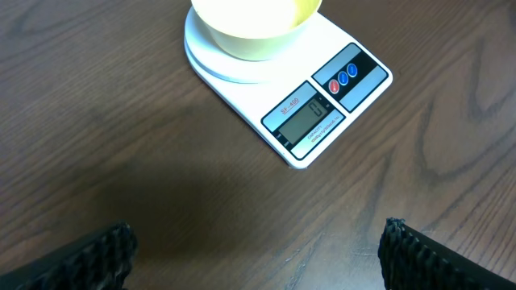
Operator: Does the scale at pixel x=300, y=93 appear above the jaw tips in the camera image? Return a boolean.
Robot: True
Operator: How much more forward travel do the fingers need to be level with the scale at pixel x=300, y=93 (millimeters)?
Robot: 189 millimeters
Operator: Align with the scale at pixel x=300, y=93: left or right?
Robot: Right
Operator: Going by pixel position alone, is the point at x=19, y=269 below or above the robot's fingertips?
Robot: Below
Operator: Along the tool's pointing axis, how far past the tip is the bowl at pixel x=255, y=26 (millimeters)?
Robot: 215 millimeters
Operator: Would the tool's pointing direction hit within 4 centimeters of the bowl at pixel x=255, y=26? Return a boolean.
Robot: False
